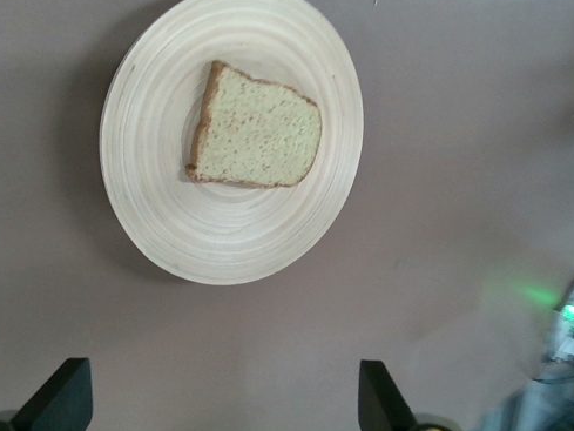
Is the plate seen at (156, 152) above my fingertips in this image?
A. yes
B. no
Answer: A
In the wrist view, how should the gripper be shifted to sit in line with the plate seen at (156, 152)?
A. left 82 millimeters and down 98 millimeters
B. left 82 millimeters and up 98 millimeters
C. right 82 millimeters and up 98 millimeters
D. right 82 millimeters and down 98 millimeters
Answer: B
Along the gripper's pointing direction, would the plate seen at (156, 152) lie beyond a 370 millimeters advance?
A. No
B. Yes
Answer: A
